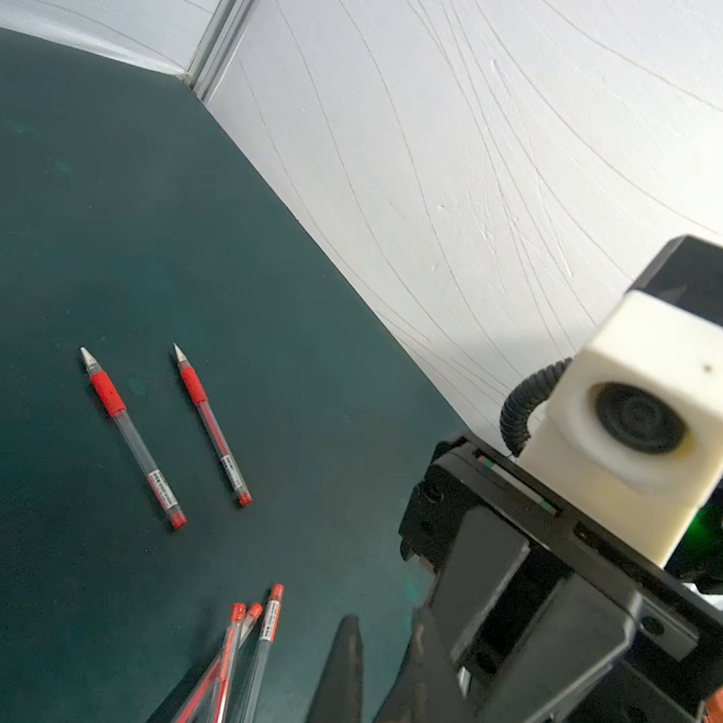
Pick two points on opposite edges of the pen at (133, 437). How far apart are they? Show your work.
Physical size ≈ 13.5 cm
Edges: (82, 348), (183, 525)
Size in the image = sqrt((183 - 82)^2 + (525 - 348)^2) = 204 px
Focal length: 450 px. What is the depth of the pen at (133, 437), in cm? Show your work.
Distance = focal length * physical size / size in the image = 450 * 13.5 / 204 = 29.8 cm
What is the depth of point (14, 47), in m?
0.444
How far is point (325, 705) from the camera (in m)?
0.070
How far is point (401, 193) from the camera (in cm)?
65.5
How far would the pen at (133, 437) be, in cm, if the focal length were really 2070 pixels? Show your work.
Distance = focal length * physical size / size in the image = 2070 * 13.5 / 204 = 137.0 cm
